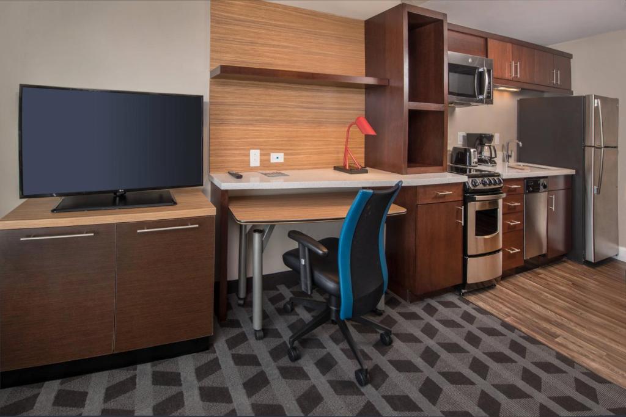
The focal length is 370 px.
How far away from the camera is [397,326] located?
95.3 inches

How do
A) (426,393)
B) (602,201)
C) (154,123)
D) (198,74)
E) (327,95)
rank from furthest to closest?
(602,201) > (327,95) > (198,74) > (154,123) > (426,393)

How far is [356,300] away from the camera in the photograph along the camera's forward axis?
188 cm

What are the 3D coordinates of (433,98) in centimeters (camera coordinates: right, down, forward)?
(97, -89, 300)

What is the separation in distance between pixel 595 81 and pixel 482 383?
3844 mm

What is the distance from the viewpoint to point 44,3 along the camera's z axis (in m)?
2.15

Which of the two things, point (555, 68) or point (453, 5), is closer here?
point (453, 5)

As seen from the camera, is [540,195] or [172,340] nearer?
[172,340]

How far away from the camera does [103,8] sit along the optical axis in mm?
2277

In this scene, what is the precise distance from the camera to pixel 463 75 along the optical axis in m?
3.26

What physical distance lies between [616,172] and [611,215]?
445mm

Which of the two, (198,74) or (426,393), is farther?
(198,74)

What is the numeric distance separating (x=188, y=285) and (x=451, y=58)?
270 cm

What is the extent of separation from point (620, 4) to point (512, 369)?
3168 millimetres

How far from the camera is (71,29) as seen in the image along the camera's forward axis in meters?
2.22

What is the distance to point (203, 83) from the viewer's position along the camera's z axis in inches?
103

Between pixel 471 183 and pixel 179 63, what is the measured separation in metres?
2.29

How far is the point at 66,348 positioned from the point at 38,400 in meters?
0.23

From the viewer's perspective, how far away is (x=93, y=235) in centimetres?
181

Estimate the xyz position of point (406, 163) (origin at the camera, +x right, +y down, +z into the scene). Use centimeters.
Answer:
(70, -34, 280)

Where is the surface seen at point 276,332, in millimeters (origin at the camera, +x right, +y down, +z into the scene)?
(-228, 776, 2332)

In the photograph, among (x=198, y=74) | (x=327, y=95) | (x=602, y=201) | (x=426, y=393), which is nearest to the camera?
(x=426, y=393)

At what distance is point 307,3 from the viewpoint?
9.34 ft
